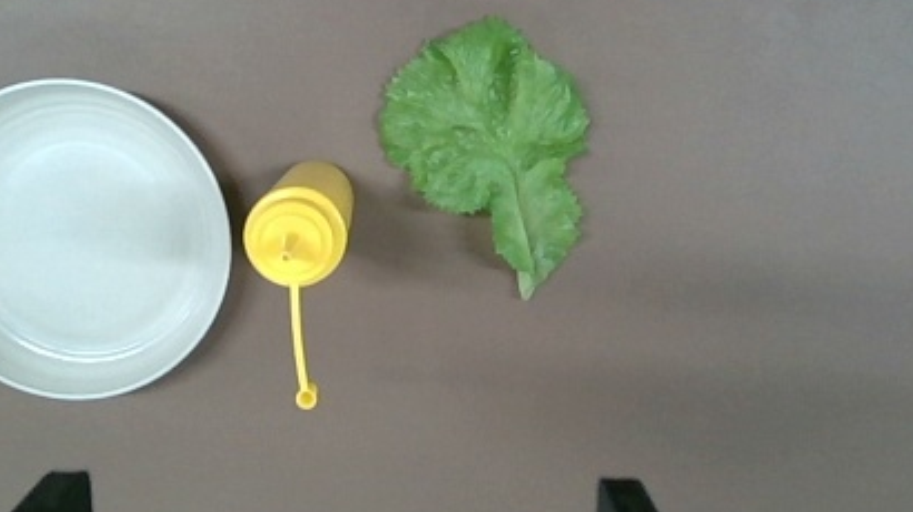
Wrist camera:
With x set to the yellow squeeze bottle at (297, 225)'s center column, would img[:, :x] contain the lettuce leaf's center? No.
If the yellow squeeze bottle at (297, 225) and the lettuce leaf traded places in a tray, with the lettuce leaf moving to where the yellow squeeze bottle at (297, 225) is, which way in the image would the lettuce leaf move, right or left? Left.
Pushing a blind up over this picture from the bottom, which disappears first: the yellow squeeze bottle at (297, 225) or the lettuce leaf? The yellow squeeze bottle.
